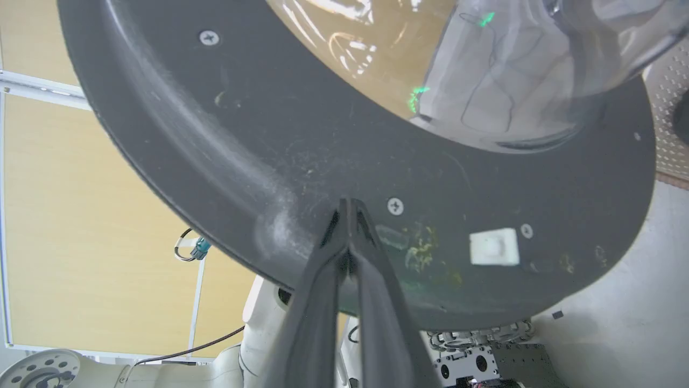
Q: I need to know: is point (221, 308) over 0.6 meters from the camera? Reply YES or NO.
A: YES
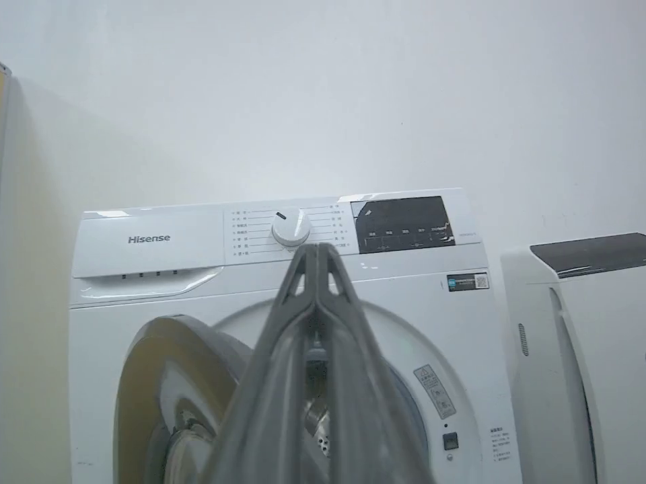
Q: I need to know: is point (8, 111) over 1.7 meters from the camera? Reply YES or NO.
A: NO
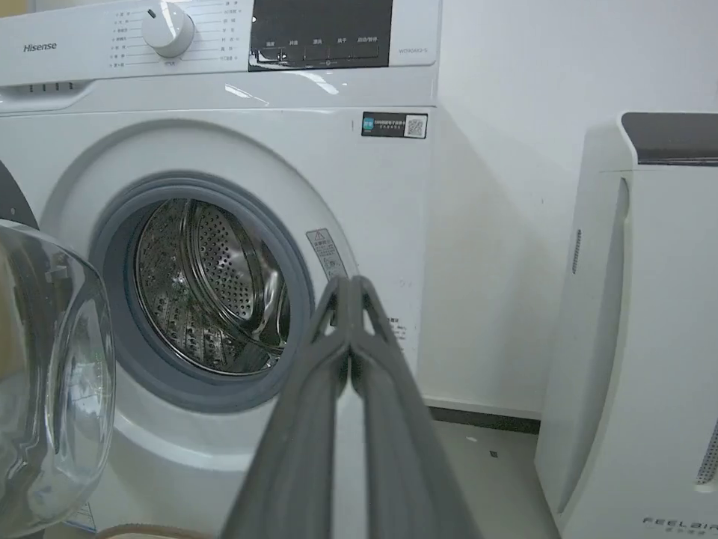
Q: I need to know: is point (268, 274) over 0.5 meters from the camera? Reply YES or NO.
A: YES
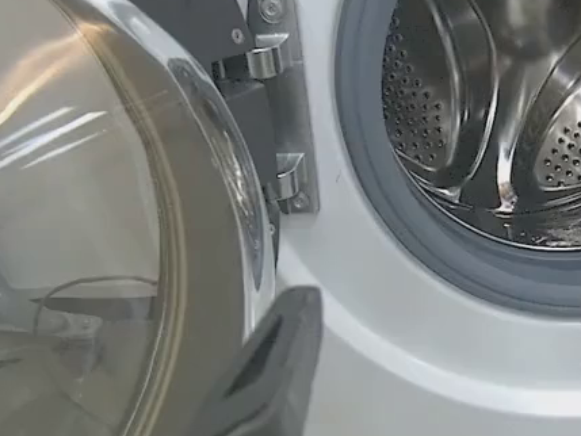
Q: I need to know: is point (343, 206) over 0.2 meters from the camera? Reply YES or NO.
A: YES
